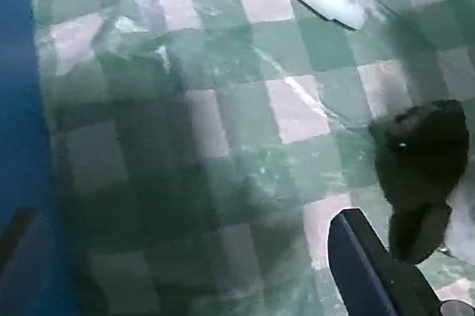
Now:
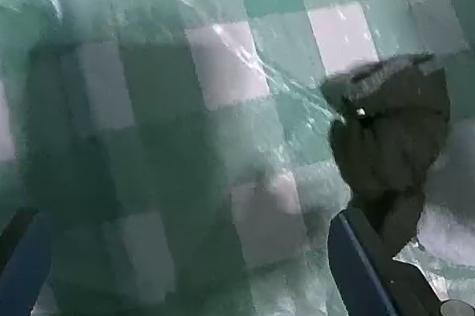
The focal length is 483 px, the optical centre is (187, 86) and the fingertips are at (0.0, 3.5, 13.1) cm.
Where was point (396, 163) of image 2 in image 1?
[429, 183]
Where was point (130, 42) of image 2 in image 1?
[224, 89]
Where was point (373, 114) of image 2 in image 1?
[412, 146]
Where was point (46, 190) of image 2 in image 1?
[155, 207]
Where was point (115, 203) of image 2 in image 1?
[215, 216]
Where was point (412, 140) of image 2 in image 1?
[441, 165]
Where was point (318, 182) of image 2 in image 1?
[367, 201]
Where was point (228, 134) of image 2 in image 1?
[299, 163]
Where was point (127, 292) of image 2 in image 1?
[224, 289]
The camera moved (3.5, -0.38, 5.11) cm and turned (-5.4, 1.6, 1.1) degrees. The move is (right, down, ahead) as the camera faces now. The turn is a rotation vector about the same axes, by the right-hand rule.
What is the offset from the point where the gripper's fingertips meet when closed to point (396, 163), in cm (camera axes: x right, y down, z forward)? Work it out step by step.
Same point in image 1: (429, 183)
Lens distortion: too large to triangulate
Depth ≈ 17.4 cm
Right of the camera ≈ 8.2 cm
Down from the camera ≈ 3.0 cm
Offset = (right, down, depth) − fingertips = (8.2, 3.0, 17.4) − (0.0, 3.5, 13.1) = (8.2, -0.5, 4.3) cm
Is that point where the fingertips would close? no
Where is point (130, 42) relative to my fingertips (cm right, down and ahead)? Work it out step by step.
Same point in image 1: (224, 89)
Lens distortion: small
With the camera's turn undone = (224, 89) rotated by (5.4, -1.6, -1.1) degrees = (210, 43)
Shift in x = 210 − 130 = 80 px
Pixels from centre = 210 − 187 = 23 px
Depth = (focal length × move right − pixels from centre × move ahead) / shift = (483 × 3.5 − 23 × 5.11) / 80 = (1690.5 − 117.53) / 80 = 1572.97 / 80 = 19.7 cm
Right of the camera = (x − centre x) × depth / focal length = (130 − 187) × 19.7 / 483 = -2.3 cm
Down from the camera = (y − centre y) × depth / focal length = (42 − 86) × 19.7 / 483 = -1.8 cm
Offset = (right, down, depth) − fingertips = (-2.3, -1.8, 19.7) − (0.0, 3.5, 13.1) = (-2.3, -5.3, 6.6) cm
Is that point where the fingertips would close? no
